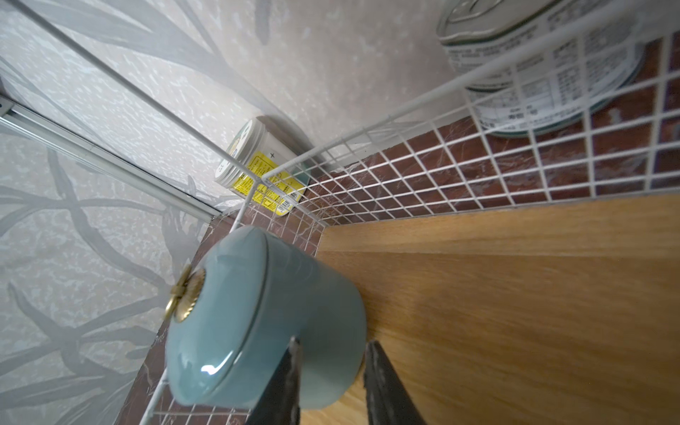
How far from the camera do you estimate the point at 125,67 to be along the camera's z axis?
0.904ft

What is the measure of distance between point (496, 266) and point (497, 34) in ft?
0.31

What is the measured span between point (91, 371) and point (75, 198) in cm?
29.7

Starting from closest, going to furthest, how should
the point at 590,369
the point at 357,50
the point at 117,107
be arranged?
1. the point at 590,369
2. the point at 357,50
3. the point at 117,107

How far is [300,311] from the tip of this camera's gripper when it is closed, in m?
0.02

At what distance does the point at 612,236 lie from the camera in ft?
0.28

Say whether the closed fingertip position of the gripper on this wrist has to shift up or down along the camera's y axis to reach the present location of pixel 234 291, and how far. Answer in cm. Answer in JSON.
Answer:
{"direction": "up", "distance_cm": 2.3}

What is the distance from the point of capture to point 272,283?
0.09 metres

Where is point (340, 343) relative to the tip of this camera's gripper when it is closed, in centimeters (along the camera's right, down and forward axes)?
(0.3, 0.7, 2.0)

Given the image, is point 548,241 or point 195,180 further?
point 195,180

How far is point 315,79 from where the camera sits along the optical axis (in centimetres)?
22.6

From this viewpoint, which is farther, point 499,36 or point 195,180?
point 195,180

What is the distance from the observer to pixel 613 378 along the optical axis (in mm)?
73

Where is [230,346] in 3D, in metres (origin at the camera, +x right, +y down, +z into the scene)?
(-0.035, 0.043, 0.084)

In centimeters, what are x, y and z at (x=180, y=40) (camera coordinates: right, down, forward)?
(-14.5, -15.6, 22.9)

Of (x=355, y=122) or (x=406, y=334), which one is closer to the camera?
(x=406, y=334)

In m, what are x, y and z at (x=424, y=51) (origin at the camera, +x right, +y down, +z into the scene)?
(0.070, -0.115, 0.181)

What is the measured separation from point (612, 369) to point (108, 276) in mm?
652

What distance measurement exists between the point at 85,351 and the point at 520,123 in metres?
0.68

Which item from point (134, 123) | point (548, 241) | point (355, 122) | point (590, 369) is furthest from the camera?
point (134, 123)

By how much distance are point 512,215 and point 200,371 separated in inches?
5.69

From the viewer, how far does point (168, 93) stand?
11.58 inches

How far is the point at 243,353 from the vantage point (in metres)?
0.08

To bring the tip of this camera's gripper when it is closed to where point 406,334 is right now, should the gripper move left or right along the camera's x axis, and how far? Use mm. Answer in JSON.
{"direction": "right", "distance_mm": 37}

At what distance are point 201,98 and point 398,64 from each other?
0.23 m

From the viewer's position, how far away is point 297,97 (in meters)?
0.25

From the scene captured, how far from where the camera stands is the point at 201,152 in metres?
0.39
